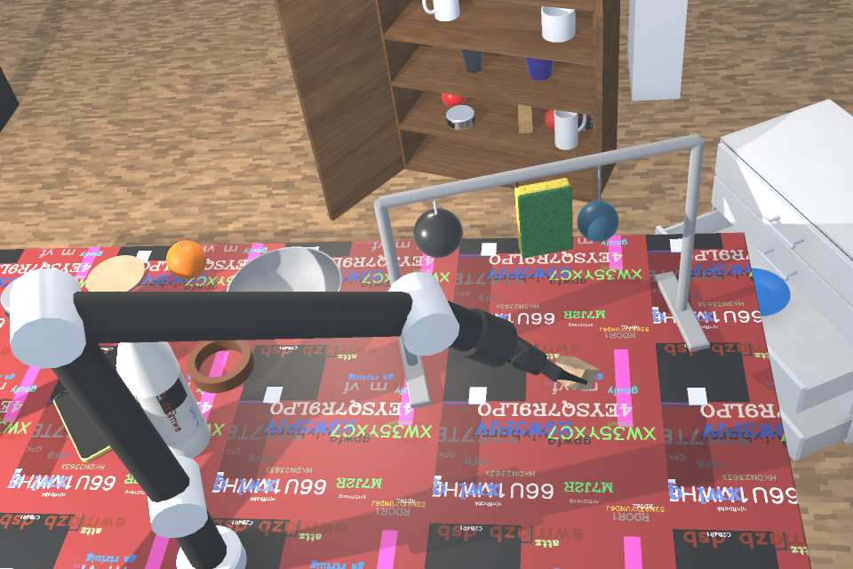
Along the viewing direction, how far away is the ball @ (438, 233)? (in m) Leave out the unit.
1.24
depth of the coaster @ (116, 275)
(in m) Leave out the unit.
1.68
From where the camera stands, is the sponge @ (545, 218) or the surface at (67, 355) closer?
surface at (67, 355)
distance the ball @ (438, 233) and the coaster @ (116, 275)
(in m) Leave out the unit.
0.72
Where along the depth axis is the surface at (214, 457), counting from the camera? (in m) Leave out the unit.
1.38
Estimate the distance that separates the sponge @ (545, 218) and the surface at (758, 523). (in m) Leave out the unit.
0.47
